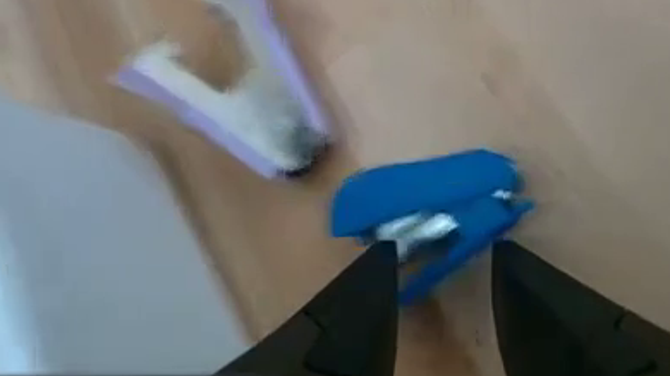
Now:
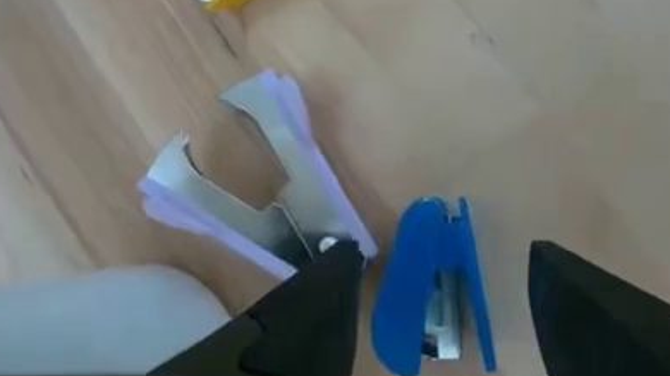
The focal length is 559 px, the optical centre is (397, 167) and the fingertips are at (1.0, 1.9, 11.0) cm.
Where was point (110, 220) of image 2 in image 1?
[92, 97]
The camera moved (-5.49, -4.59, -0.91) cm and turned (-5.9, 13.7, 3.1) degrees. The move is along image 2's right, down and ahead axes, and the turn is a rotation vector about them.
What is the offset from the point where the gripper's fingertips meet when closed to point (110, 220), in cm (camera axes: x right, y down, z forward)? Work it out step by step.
In image 1: (92, 97)
Lens distortion: small
With the camera's turn undone = (92, 97) rotated by (5.9, -13.7, -3.1) degrees = (-127, 42)
Parallax in x = -127 - 110 = -237 px
Pixels from centre = -127 - 397 = -524 px
Depth = (focal length * move right - pixels from centre * move ahead) / parallax = (559 * (-5.49) - (-524) * (-0.91)) / (-237) = (-3068.91 - 476.84) / (-237) = -3545.75 / (-237) = 15.0 cm
Right of the camera = (x - centre x) * depth / focal length = (110 - 397) * 15.0 / 559 = -7.7 cm
Down from the camera = (y - centre y) * depth / focal length = (220 - 167) * 15.0 / 559 = 1.4 cm
From the fingertips = (right, down, depth) - fingertips = (-7.7, 1.4, 15.0) - (1.0, 1.9, 11.0) = (-8.7, -0.5, 4.0) cm
If I closed now, would that point be between the fingertips? no
